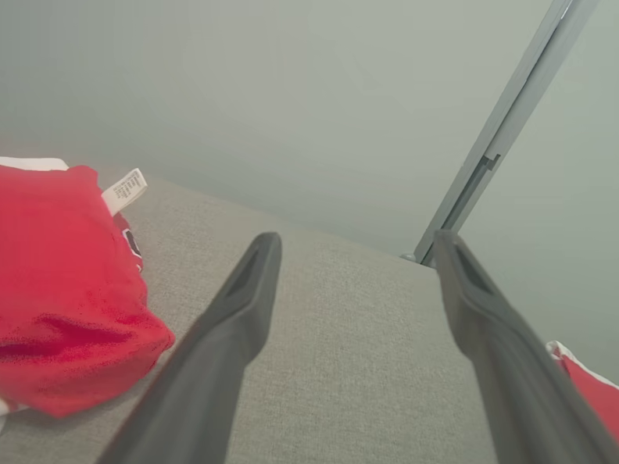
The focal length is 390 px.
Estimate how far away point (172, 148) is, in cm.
67.2
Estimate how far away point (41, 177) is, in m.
0.27
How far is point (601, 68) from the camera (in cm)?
69.2
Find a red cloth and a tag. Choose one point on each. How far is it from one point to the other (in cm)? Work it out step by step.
Red cloth: at (7, 294), depth ≈ 17.4 cm
Tag: at (129, 188), depth ≈ 26.8 cm
Offset across the image ≈ 5.6 cm
Depth offset = 26.8 - 17.4 = 9.4 cm
Straight-line distance = √(offset across the image² + depth offset²) = √(5.6² + 9.4²) = 10.9 cm
